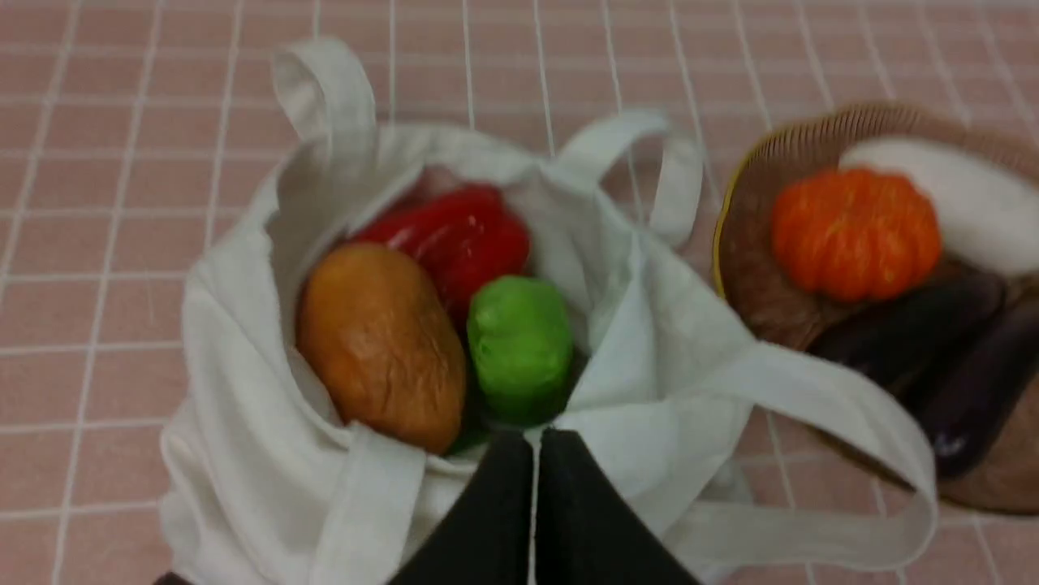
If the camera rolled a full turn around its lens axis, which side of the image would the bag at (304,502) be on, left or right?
left
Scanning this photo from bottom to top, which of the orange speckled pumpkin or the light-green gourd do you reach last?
the orange speckled pumpkin
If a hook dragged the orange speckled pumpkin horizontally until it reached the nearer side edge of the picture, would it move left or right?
right
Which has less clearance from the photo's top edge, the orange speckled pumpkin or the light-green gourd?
the orange speckled pumpkin
